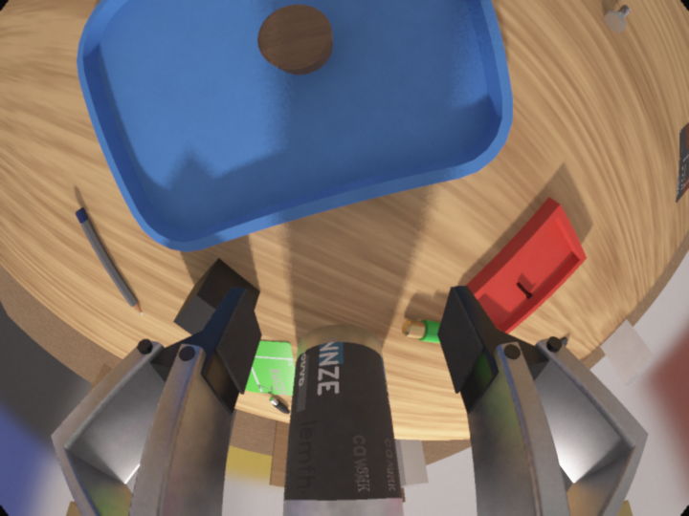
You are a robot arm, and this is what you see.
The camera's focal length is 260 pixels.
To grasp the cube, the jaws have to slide left.
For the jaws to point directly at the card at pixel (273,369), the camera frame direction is down.
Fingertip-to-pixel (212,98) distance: 10.6 cm.
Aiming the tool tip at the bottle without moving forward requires 0.3 cm left and 6.8 cm down.
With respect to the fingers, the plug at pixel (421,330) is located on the right.
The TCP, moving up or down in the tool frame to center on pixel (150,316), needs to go 6.6 cm down.
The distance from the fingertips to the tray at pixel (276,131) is 8.1 cm.
